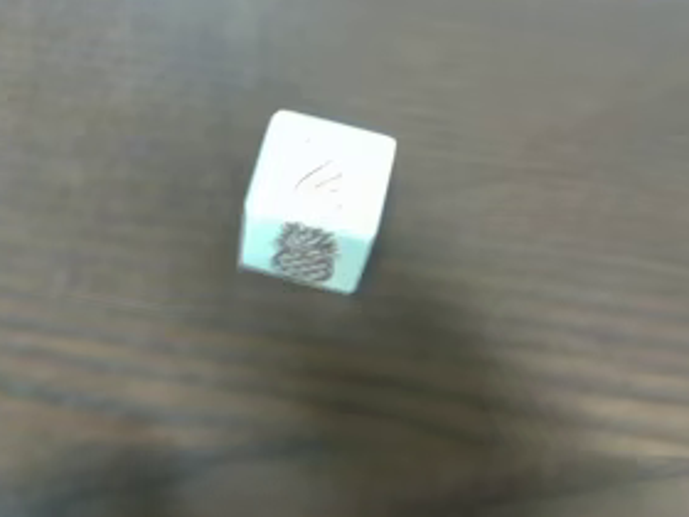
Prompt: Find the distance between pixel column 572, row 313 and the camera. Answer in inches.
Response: 8.5 inches

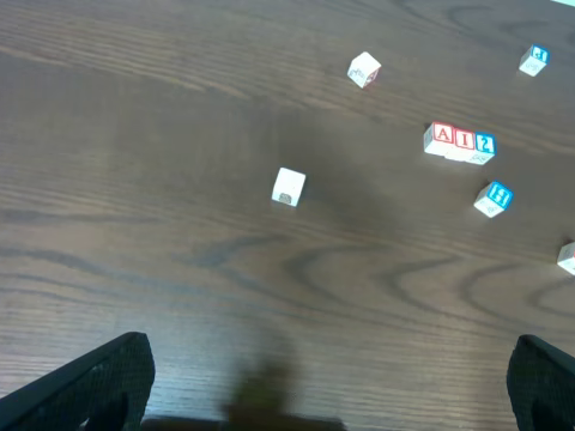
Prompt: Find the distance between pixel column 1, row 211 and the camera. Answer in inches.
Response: 17.0 inches

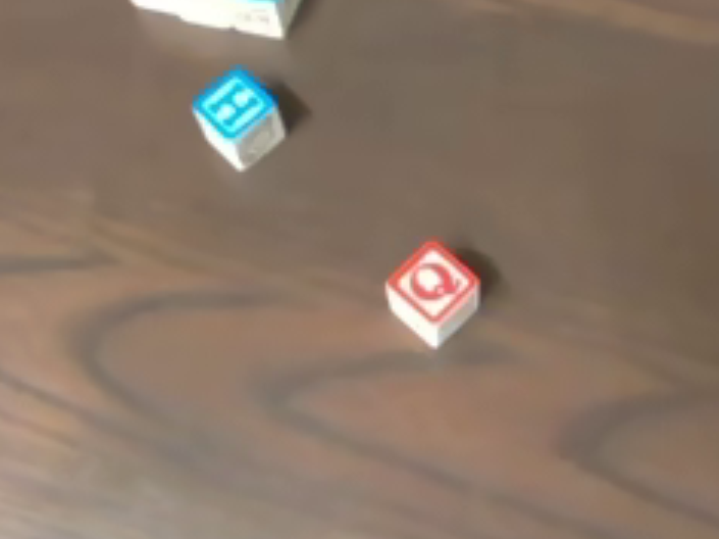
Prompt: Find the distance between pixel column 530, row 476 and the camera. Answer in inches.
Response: 16.7 inches

